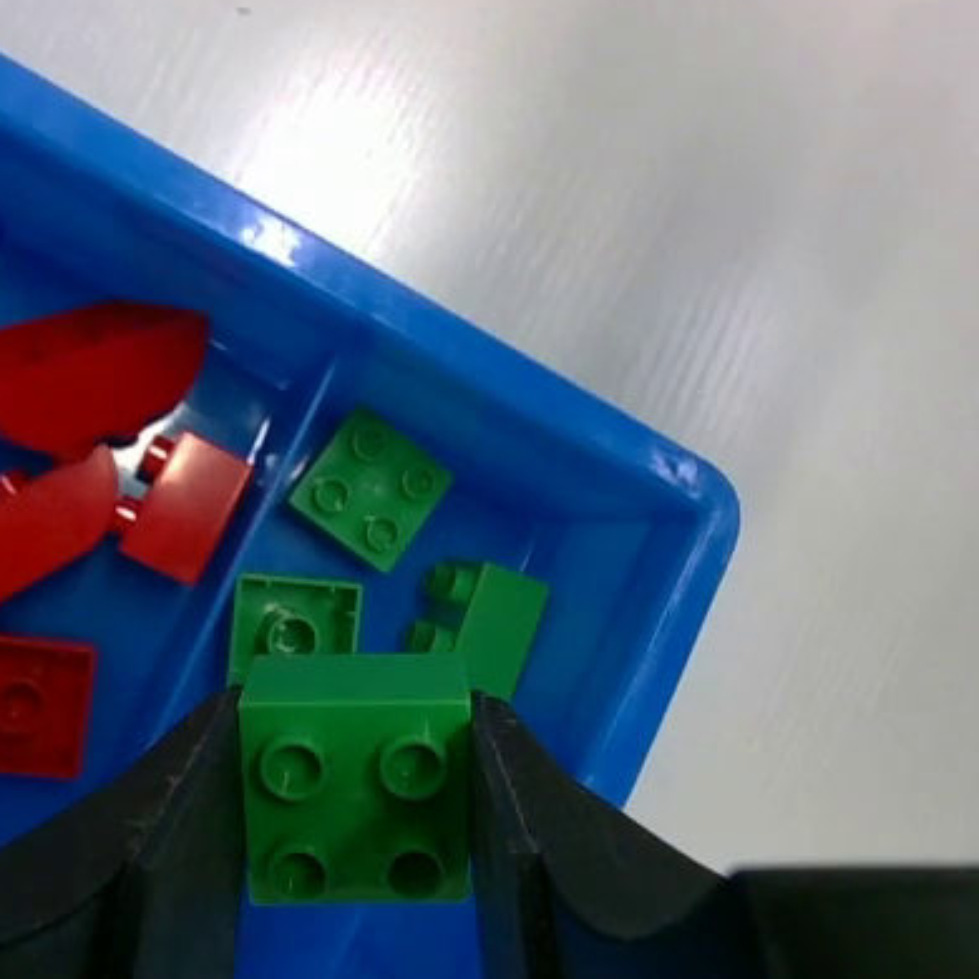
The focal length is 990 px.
Give me the width of the green lego at (371, 489), please. Give it in centimeters. No need to be exact. Answer in JSON.
Answer:
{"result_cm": 3}
How far from the green lego at (371, 489) is the green brick at (353, 741) in centimeters? No need to be exact. Answer in JSON.
Answer:
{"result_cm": 13}
